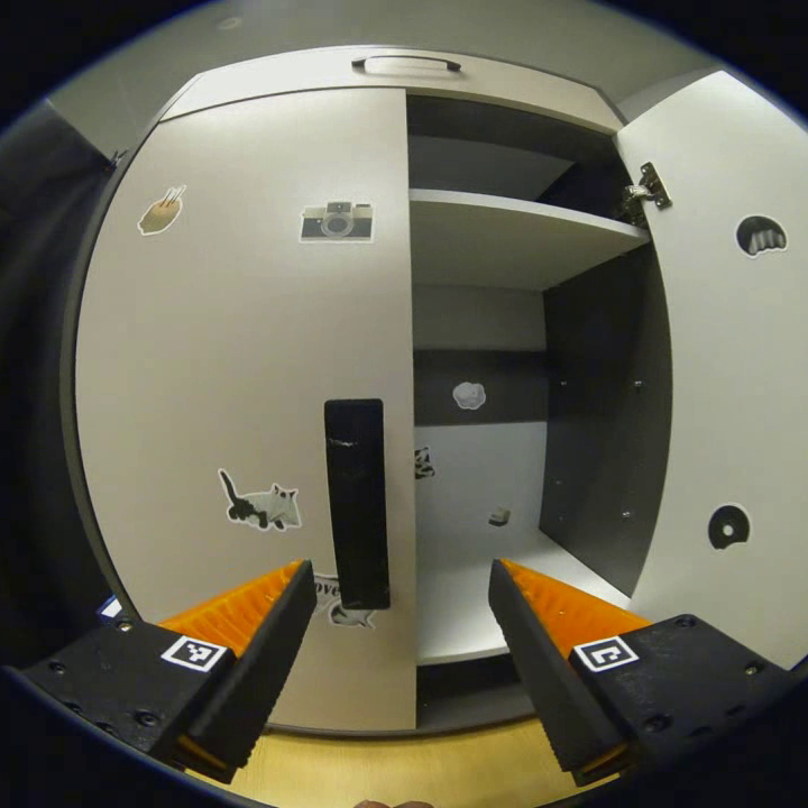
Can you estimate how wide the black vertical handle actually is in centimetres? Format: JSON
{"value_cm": 2.9}

